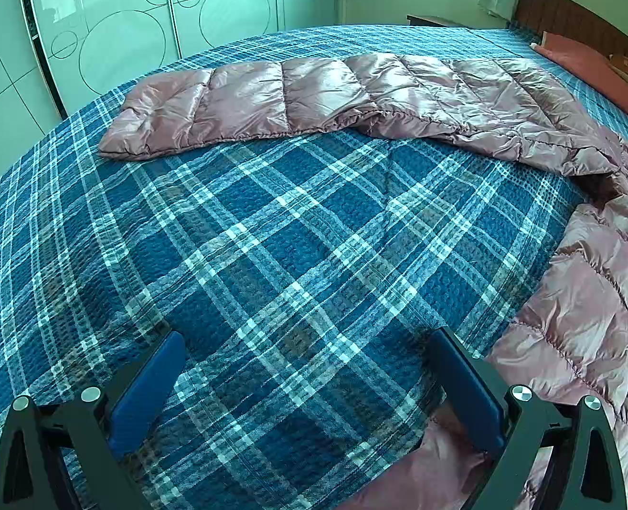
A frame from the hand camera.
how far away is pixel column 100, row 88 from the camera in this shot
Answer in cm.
The camera is separated from pixel column 100, row 88 by 108.0 cm.

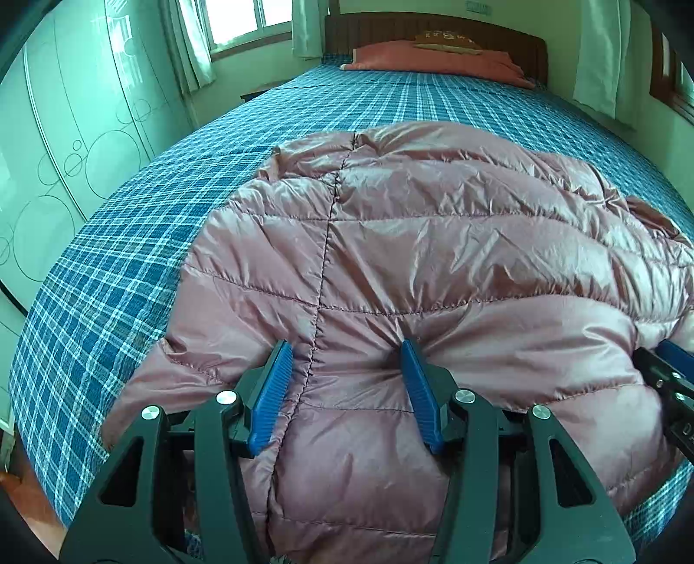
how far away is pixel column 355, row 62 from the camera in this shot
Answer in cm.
The camera is separated from pixel column 355, row 62 by 108.1 cm.

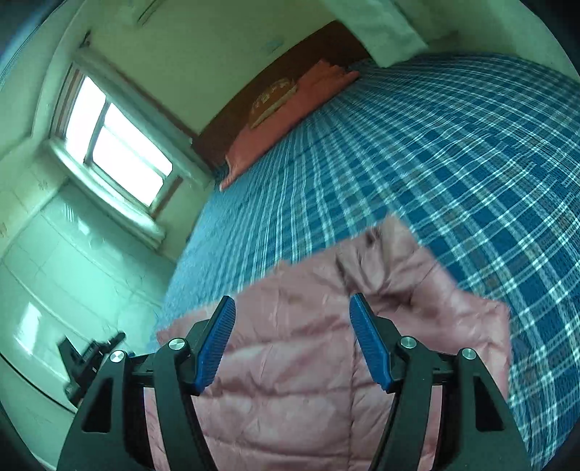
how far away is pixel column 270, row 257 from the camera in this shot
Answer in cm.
The camera is separated from pixel column 270, row 257 by 40.3 cm.

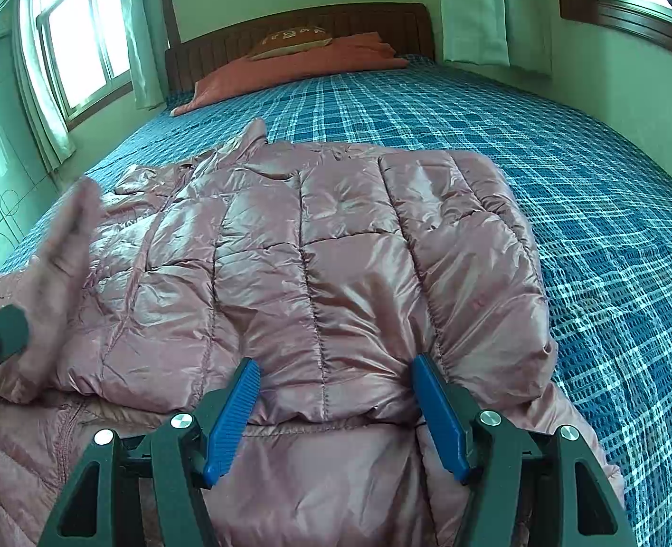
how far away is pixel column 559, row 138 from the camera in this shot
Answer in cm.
The camera is separated from pixel column 559, row 138 by 28.6 cm.

